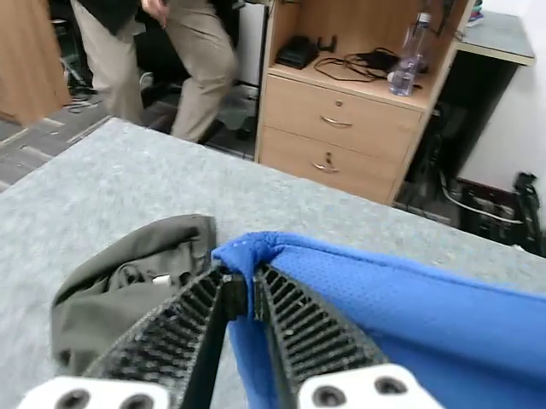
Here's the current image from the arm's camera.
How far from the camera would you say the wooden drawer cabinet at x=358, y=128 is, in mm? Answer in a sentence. The distance from the camera to the wooden drawer cabinet at x=358, y=128 is 1204 mm.
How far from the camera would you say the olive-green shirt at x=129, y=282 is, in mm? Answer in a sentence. The distance from the camera to the olive-green shirt at x=129, y=282 is 467 mm.
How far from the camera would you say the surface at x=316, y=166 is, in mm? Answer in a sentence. The distance from the camera to the surface at x=316, y=166 is 1360 mm.
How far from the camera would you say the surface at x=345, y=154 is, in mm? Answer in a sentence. The distance from the camera to the surface at x=345, y=154 is 1285 mm.
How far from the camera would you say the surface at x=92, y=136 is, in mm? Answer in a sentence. The distance from the camera to the surface at x=92, y=136 is 711 mm.
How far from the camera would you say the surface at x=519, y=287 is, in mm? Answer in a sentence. The distance from the camera to the surface at x=519, y=287 is 480 mm.
